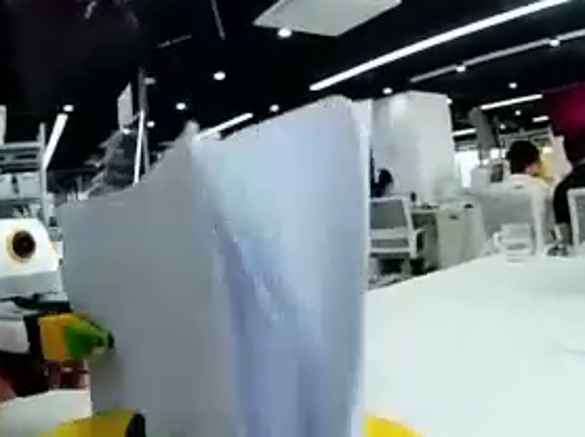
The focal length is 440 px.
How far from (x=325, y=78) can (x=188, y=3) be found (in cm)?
495.3

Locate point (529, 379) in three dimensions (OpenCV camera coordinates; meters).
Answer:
(0.247, 0.161, 0.387)

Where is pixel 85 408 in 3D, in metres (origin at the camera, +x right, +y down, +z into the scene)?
(-0.206, 0.198, 0.388)

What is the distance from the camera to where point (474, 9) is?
12.461 feet

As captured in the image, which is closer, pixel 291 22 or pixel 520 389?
pixel 520 389

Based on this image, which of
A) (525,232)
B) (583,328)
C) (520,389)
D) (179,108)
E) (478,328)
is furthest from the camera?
(179,108)

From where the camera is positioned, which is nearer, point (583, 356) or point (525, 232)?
point (583, 356)

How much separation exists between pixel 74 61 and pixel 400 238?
3227 millimetres

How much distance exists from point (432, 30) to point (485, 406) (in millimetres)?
4725

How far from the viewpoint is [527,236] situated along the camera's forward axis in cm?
101.6

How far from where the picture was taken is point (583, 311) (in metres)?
0.551

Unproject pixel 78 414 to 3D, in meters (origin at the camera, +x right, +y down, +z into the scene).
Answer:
(-0.207, 0.200, 0.375)

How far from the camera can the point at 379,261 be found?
396.9cm

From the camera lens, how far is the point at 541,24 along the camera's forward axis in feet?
13.449

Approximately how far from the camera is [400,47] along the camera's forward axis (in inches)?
183.46

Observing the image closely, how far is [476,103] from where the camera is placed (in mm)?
5698

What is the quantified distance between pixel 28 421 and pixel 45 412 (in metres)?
0.023

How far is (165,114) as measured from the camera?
544.8 cm

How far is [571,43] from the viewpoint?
4.438 metres

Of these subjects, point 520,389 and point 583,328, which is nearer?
point 520,389

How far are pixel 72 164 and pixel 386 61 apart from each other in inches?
153.32

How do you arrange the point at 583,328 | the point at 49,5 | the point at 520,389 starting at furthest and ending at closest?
the point at 49,5, the point at 583,328, the point at 520,389

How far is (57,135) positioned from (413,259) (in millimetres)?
4194
